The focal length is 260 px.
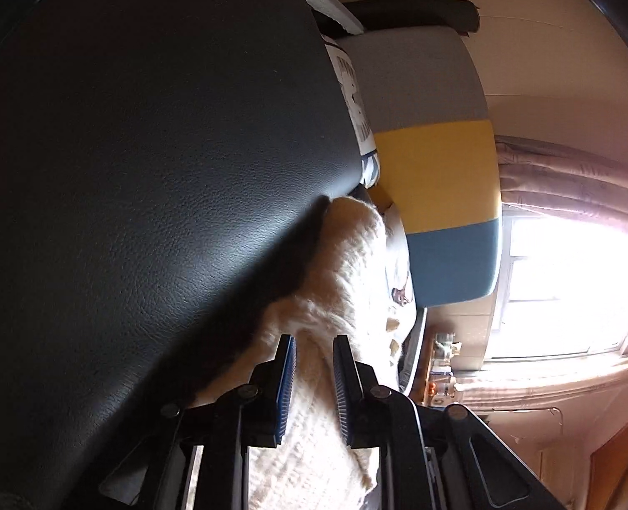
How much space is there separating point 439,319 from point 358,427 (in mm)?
1539

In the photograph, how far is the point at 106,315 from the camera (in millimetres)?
75

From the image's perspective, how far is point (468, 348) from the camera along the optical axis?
4.586 ft

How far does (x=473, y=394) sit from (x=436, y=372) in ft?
1.615

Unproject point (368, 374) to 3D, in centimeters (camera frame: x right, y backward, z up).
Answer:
(2.1, -9.0, -4.7)

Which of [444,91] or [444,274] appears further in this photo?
[444,274]

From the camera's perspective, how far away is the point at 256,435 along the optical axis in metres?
0.064

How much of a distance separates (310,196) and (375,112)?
68.9cm

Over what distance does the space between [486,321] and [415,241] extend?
89.7cm

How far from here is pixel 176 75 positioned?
0.334ft

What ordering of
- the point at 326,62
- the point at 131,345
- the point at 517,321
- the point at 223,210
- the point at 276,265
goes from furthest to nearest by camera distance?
the point at 517,321, the point at 326,62, the point at 276,265, the point at 223,210, the point at 131,345

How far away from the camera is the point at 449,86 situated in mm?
624

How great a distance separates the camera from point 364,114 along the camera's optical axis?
0.647 meters

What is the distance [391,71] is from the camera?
65.1cm

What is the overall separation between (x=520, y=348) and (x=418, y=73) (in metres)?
1.833

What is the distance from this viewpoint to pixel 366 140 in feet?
2.039

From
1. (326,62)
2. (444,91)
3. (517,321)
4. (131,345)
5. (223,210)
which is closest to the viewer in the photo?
(131,345)

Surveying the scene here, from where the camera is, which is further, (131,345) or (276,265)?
(276,265)

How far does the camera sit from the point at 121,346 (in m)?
0.079

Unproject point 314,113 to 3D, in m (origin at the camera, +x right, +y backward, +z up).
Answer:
(0.000, -0.240, 0.151)

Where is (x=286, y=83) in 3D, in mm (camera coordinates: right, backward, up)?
(-26, -197, 159)

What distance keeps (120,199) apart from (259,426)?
0.339 ft

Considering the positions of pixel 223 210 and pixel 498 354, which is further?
pixel 498 354
